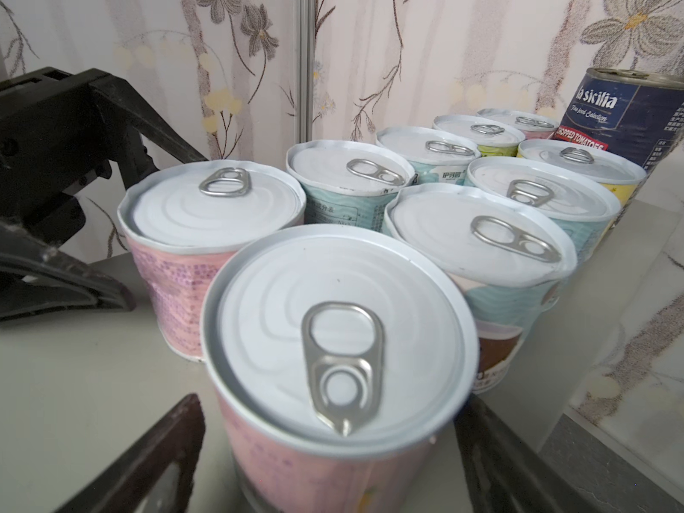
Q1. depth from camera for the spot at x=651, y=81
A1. It's 20.2 cm away.

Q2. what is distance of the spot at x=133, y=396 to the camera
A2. Approximately 11.5 cm.

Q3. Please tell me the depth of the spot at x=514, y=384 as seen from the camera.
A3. Close to 13.9 cm.

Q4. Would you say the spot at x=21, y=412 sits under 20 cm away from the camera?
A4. Yep.

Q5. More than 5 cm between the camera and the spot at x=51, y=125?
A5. Yep.

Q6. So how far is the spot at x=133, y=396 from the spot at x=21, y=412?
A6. Looks like 3.8 cm.

